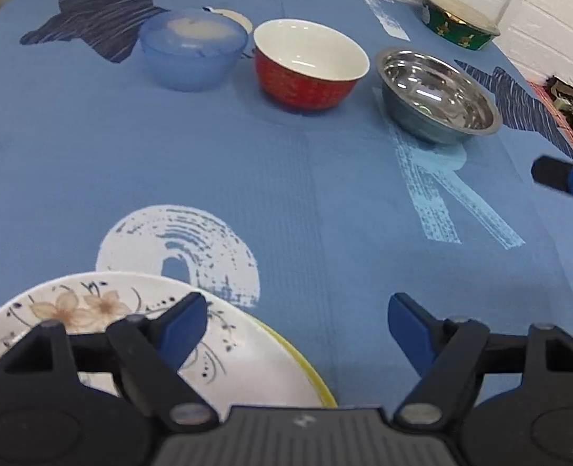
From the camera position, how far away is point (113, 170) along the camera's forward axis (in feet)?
0.87

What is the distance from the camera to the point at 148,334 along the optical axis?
0.10m

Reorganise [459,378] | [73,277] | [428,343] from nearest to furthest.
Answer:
[459,378] < [428,343] < [73,277]

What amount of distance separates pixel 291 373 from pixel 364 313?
3.34 inches

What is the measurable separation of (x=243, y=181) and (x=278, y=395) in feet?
0.53

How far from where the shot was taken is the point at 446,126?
324 millimetres

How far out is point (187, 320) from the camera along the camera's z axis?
4.75 inches

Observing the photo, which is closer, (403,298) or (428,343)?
(428,343)

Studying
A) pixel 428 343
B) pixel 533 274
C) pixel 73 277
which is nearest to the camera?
pixel 428 343

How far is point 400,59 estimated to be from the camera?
0.39m

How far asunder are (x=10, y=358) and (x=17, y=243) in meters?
0.18

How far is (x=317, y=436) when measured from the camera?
0.06m

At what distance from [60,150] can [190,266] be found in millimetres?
144

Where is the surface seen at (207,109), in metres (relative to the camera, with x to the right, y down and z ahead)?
(-0.070, -0.106, 0.325)

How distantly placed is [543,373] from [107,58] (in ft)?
1.36

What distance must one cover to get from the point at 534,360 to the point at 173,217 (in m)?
0.23

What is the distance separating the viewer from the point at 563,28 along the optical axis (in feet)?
2.19

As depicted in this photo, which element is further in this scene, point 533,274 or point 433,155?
point 433,155

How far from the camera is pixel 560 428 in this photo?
0.05 metres

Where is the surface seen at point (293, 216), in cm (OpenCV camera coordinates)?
(0.5, -1.2, 27.9)

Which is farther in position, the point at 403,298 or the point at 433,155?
the point at 433,155

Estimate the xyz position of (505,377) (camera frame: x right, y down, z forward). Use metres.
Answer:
(0.149, 0.103, 0.228)

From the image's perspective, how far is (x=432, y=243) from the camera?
11.59 inches
